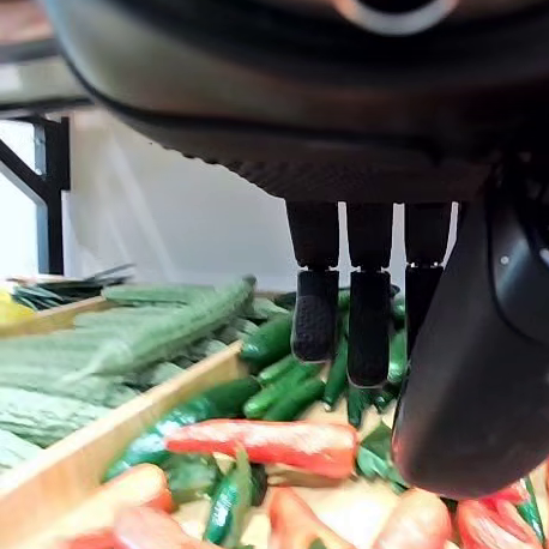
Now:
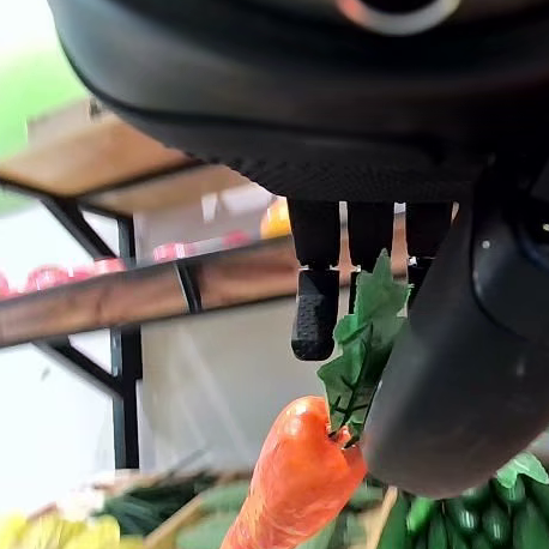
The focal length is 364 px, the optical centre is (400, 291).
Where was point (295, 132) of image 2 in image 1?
on the gripper
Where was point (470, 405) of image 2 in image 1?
on the gripper
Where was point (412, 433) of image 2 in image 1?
on the gripper
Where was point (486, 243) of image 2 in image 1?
on the gripper
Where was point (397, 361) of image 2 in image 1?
on the gripper
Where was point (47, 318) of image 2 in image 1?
out of view
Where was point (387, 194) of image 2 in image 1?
on the gripper
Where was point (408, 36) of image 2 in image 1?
on the gripper
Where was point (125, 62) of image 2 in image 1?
on the gripper
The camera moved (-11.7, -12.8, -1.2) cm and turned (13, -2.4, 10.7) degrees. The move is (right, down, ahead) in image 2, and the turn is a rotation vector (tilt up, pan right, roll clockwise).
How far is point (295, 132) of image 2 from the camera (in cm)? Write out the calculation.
Same point in image 1: it moves with the camera, so can't triangulate
Depth by eye ≈ 5.3 cm
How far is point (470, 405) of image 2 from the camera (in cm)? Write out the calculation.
Same point in image 1: it moves with the camera, so can't triangulate
Depth by eye ≈ 6.9 cm
